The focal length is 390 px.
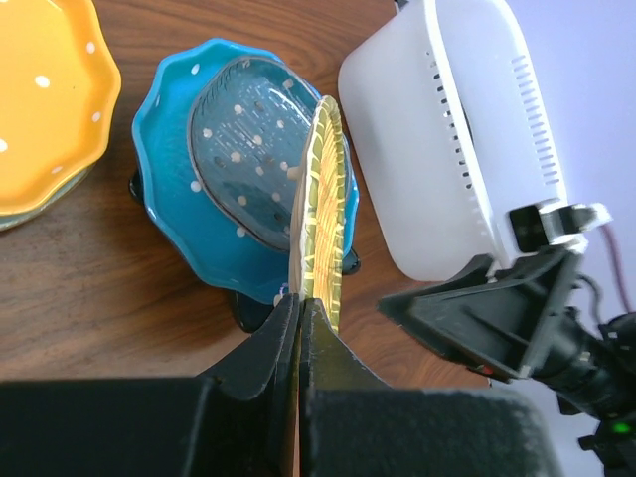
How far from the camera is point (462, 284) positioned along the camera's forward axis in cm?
31.7

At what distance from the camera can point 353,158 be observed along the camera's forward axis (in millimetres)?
463

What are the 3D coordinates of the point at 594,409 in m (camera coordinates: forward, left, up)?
(0.298, -0.211, -0.131)

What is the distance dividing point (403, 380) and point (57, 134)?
419 mm

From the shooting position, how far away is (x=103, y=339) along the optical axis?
0.25m

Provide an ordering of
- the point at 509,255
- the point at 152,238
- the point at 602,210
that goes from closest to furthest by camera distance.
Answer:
the point at 152,238 → the point at 602,210 → the point at 509,255

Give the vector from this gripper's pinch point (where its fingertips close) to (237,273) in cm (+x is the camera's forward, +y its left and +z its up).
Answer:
(11.7, 5.2, 0.2)

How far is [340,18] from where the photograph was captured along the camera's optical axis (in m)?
0.49

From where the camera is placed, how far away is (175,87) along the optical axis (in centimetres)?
25.6

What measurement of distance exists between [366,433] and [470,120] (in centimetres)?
61.6

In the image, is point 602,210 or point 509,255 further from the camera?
point 509,255

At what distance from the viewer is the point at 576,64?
50.5 cm

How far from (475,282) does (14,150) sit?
329 mm

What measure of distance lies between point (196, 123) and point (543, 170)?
478 millimetres

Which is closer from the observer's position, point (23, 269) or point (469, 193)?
point (23, 269)

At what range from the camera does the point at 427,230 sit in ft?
1.35

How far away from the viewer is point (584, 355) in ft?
0.92

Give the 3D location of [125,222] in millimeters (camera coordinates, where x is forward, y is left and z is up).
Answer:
(276, 142, 14)

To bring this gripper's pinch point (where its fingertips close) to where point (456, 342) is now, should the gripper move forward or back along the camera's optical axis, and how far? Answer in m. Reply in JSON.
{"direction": "forward", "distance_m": 0.105}

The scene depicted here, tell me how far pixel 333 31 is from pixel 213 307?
1.210ft

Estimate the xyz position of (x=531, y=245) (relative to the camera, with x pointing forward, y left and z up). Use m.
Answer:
(0.336, -0.181, -0.004)

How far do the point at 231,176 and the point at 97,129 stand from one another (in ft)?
0.29

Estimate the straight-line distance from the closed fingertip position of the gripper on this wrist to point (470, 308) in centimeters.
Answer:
15.4

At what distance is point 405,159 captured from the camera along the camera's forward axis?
1.312 feet

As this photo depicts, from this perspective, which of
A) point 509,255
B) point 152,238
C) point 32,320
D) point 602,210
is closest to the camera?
point 32,320

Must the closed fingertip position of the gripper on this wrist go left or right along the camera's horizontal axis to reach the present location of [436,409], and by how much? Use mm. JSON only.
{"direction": "right", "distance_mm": 17}

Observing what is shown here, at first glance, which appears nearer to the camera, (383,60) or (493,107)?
(383,60)
